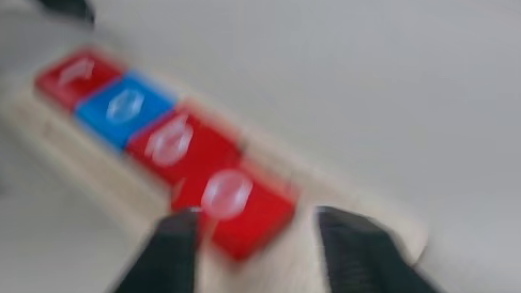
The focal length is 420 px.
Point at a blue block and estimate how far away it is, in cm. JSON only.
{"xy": [123, 108], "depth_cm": 16.0}
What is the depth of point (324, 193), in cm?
13.8
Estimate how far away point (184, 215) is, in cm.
9.4
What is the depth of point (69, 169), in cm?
15.4
